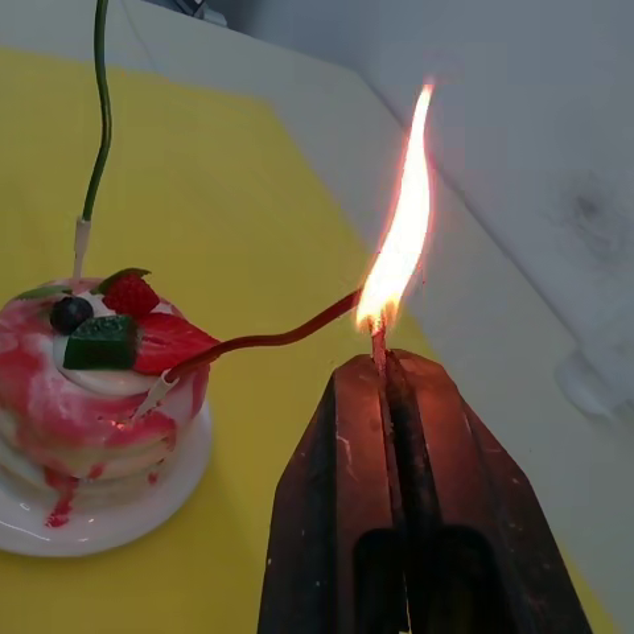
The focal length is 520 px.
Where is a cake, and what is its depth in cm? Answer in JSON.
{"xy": [78, 350], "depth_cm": 17.6}
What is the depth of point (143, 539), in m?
0.22
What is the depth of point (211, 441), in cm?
26.2
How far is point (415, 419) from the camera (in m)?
0.07
